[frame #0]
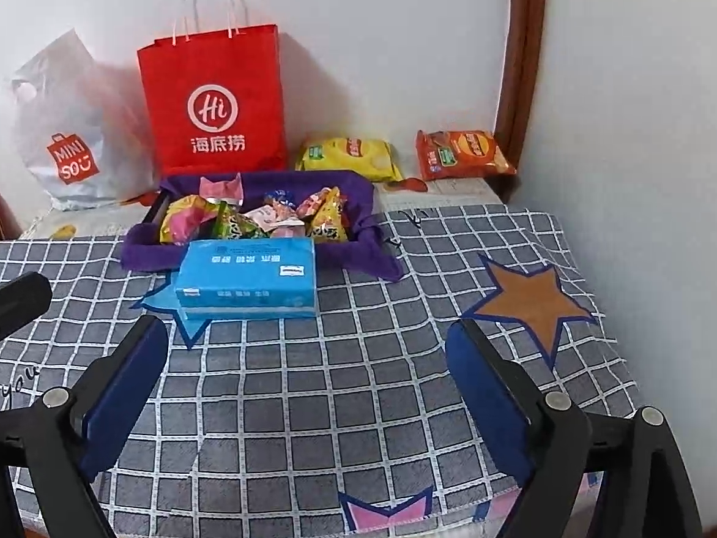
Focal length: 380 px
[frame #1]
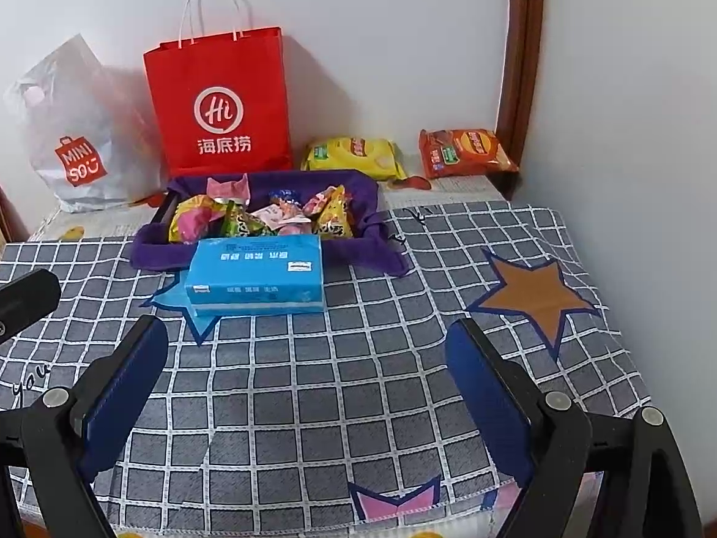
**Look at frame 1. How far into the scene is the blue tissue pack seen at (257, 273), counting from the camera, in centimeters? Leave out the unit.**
41.1

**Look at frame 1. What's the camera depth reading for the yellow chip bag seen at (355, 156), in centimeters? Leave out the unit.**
68.3

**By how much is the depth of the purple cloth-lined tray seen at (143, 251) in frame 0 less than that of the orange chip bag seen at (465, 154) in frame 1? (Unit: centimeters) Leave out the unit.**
21.0

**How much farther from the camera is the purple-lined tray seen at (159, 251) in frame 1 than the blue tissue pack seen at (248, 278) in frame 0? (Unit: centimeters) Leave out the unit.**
8.6

